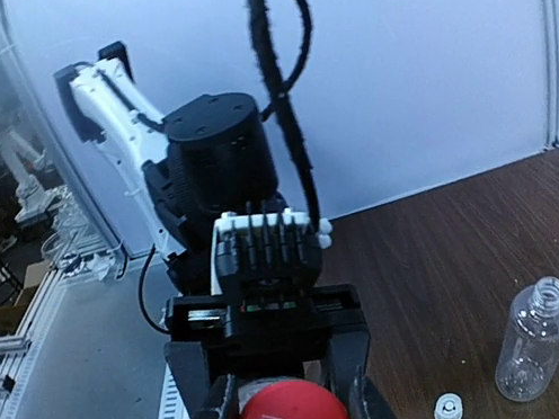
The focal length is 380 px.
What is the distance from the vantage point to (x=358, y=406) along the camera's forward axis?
8.1cm

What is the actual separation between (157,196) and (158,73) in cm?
39.4

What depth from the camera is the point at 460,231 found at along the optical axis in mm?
588

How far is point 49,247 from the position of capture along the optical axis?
87.4 cm

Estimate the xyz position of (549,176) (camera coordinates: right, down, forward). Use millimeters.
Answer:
(519, -59, 608)

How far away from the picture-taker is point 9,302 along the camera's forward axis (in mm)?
2034

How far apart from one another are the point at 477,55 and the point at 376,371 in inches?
22.83

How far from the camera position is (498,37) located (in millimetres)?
596

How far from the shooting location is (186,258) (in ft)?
1.70

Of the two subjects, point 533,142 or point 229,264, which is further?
point 533,142

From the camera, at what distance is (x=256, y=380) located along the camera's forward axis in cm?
18.0

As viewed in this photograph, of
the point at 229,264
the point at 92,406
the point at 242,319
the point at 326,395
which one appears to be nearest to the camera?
the point at 326,395

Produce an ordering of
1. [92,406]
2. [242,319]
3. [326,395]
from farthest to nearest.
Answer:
[92,406], [242,319], [326,395]

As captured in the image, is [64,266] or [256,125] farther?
[64,266]

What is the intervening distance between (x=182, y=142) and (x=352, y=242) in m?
0.50

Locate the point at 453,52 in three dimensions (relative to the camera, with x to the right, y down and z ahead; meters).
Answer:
(0.320, -0.287, 0.612)

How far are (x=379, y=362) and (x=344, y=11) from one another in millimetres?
535

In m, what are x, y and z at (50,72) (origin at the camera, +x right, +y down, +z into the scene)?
(-0.418, -0.243, 0.577)

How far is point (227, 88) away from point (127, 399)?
533 millimetres

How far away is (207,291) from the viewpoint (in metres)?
0.56

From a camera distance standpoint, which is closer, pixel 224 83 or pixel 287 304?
pixel 287 304

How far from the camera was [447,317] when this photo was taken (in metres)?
0.47

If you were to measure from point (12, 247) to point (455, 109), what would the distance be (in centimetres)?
358.1
